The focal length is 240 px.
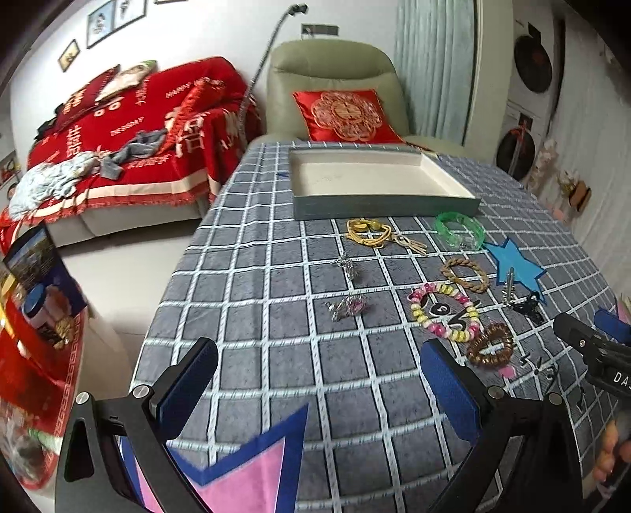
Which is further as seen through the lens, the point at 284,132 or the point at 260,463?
the point at 284,132

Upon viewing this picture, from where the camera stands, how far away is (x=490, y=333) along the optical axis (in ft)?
0.561

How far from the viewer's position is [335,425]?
0.138 meters

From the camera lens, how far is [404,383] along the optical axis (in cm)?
15.8

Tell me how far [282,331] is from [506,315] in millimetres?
227

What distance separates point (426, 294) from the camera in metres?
0.220

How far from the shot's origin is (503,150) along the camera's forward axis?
3.950 feet

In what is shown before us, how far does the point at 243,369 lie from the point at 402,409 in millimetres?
120

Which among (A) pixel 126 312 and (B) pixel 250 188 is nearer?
(B) pixel 250 188

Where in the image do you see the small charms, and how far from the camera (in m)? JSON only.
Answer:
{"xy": [349, 305], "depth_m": 0.207}

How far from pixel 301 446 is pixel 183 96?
5.643 feet

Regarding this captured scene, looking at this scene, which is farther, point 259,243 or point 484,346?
point 259,243

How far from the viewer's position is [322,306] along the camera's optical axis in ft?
0.692

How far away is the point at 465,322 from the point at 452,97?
4.075 feet

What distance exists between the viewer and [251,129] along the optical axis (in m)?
1.236

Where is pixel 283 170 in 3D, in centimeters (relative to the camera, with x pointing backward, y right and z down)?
(-42.9, -6.6, -18.7)

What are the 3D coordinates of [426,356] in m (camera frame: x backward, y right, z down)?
(-0.101, 0.050, 0.040)

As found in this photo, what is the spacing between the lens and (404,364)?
6.67 inches
